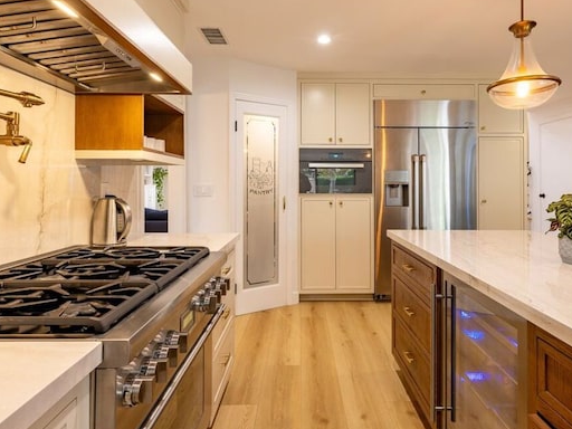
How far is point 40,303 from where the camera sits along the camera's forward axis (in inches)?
35.8

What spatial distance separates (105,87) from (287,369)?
195 centimetres

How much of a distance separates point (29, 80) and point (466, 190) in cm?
397

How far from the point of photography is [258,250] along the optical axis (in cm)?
391

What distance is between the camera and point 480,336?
1.32 metres

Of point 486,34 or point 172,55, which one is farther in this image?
point 486,34

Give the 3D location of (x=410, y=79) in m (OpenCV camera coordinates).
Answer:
(1.37, -1.48, 4.27)

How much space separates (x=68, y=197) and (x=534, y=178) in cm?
660

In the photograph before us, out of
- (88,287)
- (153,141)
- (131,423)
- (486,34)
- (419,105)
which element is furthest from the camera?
(419,105)

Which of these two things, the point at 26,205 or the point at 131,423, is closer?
the point at 131,423

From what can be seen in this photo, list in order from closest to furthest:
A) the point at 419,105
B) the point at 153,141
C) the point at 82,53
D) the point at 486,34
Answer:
the point at 82,53, the point at 153,141, the point at 486,34, the point at 419,105

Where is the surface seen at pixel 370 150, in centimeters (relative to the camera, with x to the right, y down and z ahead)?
(92, -70, 423)

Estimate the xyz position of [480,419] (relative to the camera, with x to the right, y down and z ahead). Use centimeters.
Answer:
(65, 69, 130)

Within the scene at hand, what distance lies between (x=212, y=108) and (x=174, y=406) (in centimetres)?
306

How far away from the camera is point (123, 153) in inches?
70.4

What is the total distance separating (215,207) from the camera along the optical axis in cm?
376

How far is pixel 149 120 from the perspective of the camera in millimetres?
2384

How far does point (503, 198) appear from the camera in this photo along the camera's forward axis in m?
4.27

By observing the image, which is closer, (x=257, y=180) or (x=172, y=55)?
(x=172, y=55)

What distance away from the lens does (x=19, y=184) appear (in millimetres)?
1436

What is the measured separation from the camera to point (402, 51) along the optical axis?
3.64 meters

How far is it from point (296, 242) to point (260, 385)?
1953 mm

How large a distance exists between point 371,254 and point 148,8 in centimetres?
310
